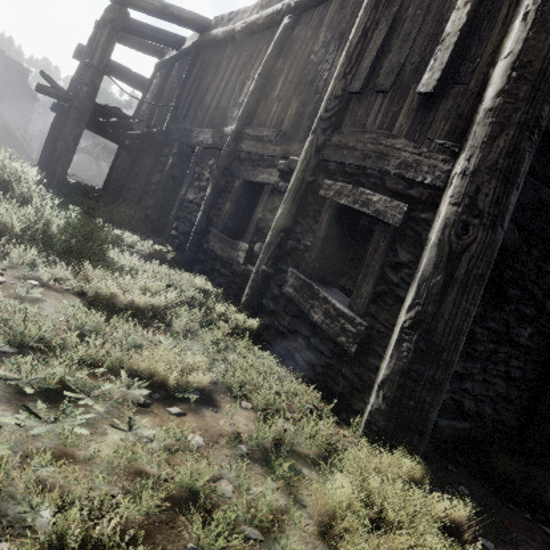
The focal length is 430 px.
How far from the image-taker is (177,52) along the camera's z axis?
41.9ft

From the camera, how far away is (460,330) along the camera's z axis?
331 cm

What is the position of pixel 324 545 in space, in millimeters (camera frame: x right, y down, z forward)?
(257, 1390, 2178)

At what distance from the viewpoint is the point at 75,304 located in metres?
3.93

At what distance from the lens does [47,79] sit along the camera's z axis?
498 inches

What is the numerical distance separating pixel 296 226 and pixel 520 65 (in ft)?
9.13

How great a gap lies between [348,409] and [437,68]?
3273 mm

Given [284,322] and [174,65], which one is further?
[174,65]

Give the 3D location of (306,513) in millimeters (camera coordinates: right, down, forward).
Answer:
(175, 1333, 2368)

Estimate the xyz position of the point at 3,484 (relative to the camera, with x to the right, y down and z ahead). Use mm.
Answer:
(-1123, 866, 1771)

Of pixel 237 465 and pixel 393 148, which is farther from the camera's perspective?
pixel 393 148

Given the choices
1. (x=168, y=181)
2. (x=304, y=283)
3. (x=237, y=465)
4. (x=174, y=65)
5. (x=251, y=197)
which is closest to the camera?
(x=237, y=465)

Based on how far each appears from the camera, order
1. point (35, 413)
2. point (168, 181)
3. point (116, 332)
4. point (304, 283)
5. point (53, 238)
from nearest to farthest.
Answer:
point (35, 413)
point (116, 332)
point (304, 283)
point (53, 238)
point (168, 181)

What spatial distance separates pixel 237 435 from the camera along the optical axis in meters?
2.90

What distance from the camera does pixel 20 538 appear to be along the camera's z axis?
63.3 inches

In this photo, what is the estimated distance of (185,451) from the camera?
2.51m

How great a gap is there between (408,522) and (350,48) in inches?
201

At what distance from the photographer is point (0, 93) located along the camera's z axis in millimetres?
50586

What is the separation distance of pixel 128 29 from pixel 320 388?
12.3 meters

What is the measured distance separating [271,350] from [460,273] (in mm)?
2351

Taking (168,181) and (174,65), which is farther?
(174,65)

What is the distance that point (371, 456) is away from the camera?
9.79 feet

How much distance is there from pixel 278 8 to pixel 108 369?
7.23 meters
